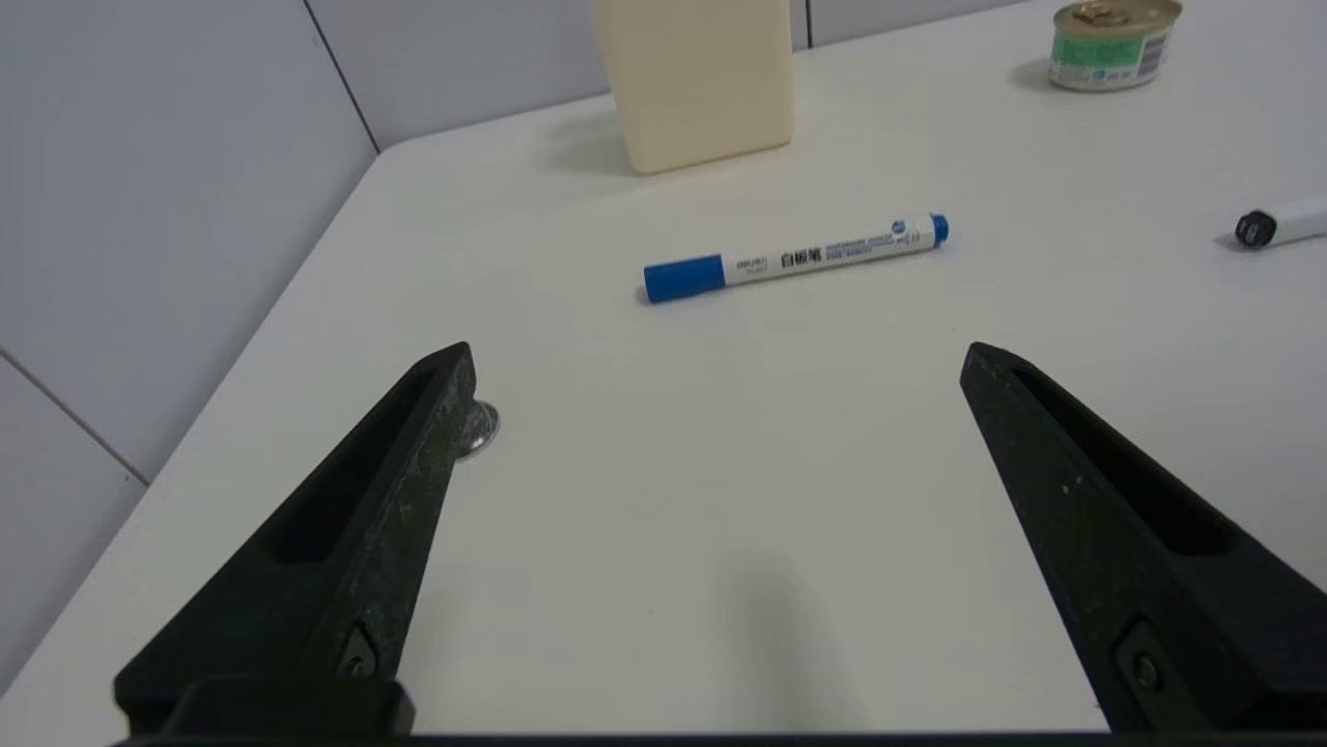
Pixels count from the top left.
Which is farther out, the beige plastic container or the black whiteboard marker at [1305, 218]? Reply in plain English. Of the beige plastic container and the black whiteboard marker at [1305, 218], the one sitting further away is the beige plastic container.
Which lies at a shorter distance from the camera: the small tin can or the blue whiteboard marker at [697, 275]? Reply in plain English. Out of the small tin can and the blue whiteboard marker at [697, 275], closest to the camera is the blue whiteboard marker.
